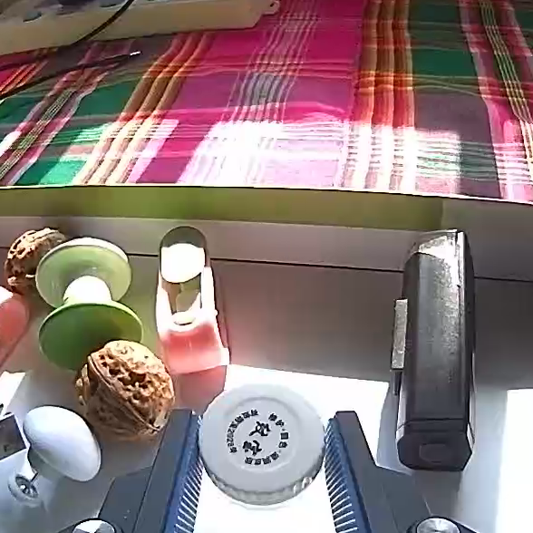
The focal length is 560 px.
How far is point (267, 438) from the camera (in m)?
0.11
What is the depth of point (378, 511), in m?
0.09
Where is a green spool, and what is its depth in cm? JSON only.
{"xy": [85, 296], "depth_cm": 17.3}
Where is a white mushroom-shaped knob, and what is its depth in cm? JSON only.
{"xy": [62, 441], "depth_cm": 14.3}
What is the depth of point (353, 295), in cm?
18.7
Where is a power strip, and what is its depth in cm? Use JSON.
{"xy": [126, 11], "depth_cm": 36.9}
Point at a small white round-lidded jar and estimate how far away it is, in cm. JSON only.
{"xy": [262, 450], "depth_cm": 11.2}
